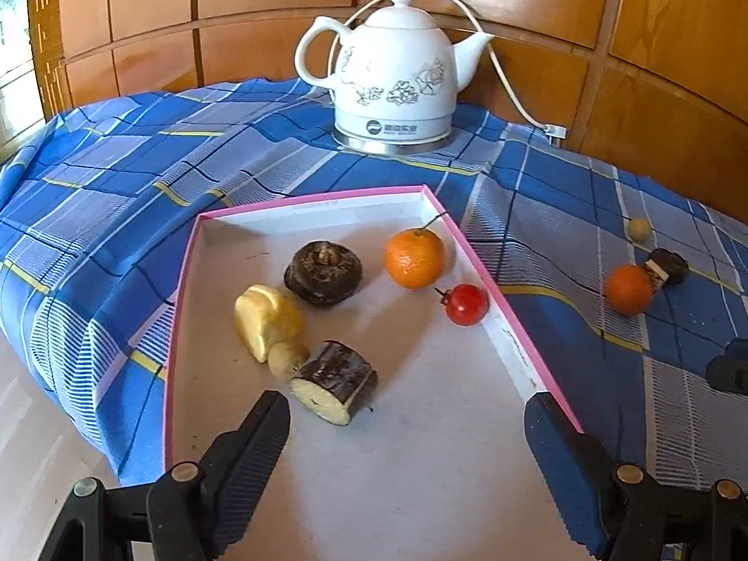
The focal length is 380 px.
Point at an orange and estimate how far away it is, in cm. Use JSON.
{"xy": [414, 252], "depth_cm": 23.8}
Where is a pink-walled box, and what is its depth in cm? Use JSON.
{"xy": [403, 534], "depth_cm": 14.5}
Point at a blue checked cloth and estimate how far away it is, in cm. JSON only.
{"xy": [94, 208], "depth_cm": 31.5}
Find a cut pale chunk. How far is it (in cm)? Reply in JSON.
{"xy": [335, 376], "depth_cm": 16.5}
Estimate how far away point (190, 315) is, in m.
0.205
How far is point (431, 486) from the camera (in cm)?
16.3
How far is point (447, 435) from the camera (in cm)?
18.3
